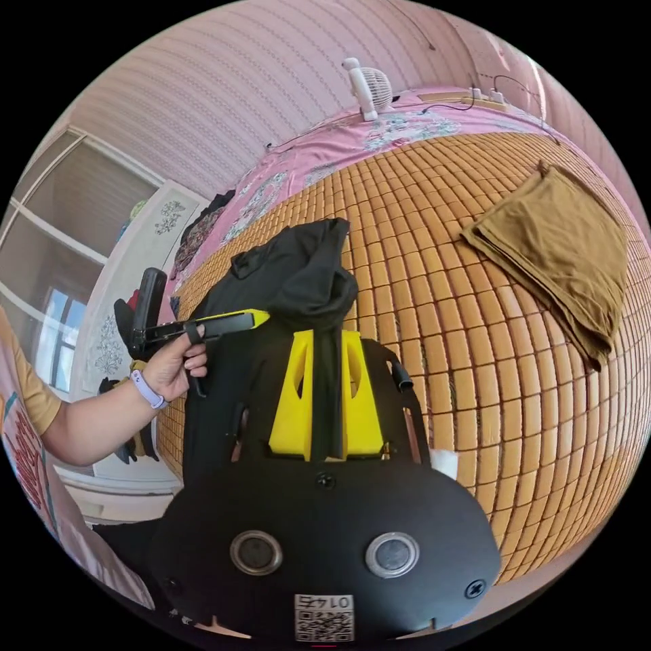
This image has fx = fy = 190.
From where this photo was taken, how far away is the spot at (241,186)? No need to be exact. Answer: 961 mm
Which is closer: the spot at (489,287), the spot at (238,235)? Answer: the spot at (489,287)
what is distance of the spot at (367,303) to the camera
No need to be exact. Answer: 243 mm
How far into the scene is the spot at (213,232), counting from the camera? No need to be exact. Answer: 832 mm
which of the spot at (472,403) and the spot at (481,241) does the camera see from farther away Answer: the spot at (481,241)
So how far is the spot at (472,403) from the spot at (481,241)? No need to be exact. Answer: 191 mm
